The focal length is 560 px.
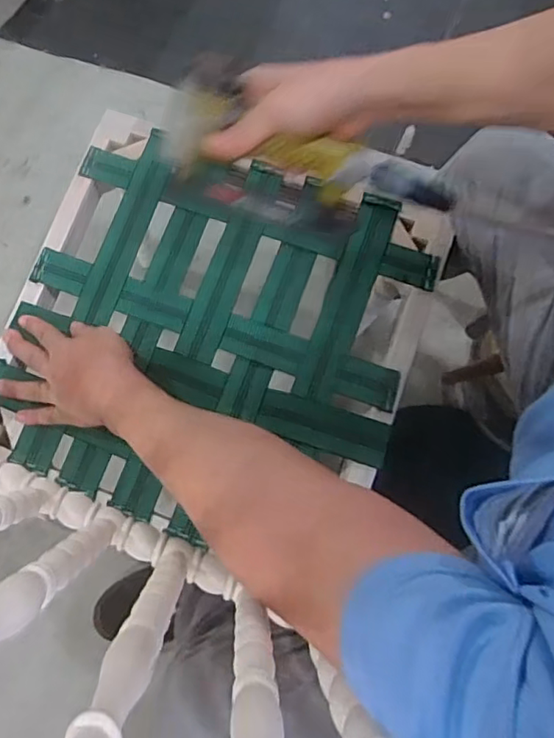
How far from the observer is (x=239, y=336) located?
639mm

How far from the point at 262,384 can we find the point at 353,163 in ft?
0.855

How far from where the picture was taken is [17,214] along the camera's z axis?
1.090 meters

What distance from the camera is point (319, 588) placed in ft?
1.132

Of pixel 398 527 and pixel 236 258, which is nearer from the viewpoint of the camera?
pixel 398 527

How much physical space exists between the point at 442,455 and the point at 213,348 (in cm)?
52.6

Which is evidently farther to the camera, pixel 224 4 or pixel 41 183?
pixel 224 4

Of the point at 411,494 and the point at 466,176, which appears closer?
the point at 466,176

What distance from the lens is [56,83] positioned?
45.68 inches

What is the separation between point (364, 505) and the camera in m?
0.390

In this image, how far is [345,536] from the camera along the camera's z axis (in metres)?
0.355

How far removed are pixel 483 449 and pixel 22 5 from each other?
4.630 feet

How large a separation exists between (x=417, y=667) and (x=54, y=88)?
4.296ft

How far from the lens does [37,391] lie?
1.913ft

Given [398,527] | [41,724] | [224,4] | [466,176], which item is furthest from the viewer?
[224,4]

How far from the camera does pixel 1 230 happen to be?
3.539ft

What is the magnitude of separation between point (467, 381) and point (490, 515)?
2.684 ft

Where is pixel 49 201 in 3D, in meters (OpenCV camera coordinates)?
(-0.488, -0.361, 1.107)

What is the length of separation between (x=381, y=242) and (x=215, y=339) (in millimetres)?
225

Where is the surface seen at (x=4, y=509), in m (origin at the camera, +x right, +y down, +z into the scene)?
(-0.189, 0.095, 0.385)

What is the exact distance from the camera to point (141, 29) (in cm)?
122.3

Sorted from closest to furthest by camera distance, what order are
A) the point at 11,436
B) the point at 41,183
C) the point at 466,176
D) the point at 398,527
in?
the point at 398,527
the point at 11,436
the point at 466,176
the point at 41,183

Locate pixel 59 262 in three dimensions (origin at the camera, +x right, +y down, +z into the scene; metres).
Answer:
(-0.259, -0.127, 0.628)
